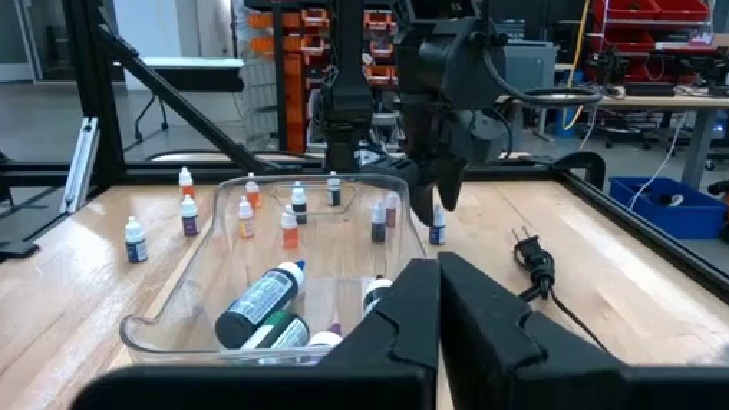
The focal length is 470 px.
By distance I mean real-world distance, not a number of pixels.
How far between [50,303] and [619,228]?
24.46 inches

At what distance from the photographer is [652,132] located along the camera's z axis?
11.387ft

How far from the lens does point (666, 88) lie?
2471 mm

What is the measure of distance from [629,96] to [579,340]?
2.747 metres

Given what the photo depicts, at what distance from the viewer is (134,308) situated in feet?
1.360

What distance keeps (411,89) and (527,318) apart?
1.351 ft

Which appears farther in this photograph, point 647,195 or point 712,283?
point 647,195

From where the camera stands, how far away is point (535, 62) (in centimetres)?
217.4

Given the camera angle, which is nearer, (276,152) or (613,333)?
(613,333)

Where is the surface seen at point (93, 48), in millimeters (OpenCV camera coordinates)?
(-368, -215, 643)

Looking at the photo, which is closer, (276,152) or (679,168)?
(276,152)

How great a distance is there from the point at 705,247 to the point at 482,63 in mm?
2544

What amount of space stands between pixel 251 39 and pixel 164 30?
7.652 ft

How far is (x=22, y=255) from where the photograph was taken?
50.0 centimetres

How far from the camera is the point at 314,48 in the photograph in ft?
7.767

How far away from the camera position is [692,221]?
2.325 metres

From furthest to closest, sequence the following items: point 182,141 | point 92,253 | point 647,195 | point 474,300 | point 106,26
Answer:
point 182,141
point 647,195
point 106,26
point 92,253
point 474,300

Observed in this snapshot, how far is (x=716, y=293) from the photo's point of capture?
422 mm

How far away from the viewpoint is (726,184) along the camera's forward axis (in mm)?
2382

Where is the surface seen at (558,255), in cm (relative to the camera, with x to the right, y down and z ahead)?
(21.8, 5.7, 50.7)

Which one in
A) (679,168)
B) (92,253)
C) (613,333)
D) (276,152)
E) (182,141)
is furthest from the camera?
(182,141)

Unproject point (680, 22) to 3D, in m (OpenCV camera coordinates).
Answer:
(2.383, -1.378, 3.294)

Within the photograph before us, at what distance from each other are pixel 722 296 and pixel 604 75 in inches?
100.87
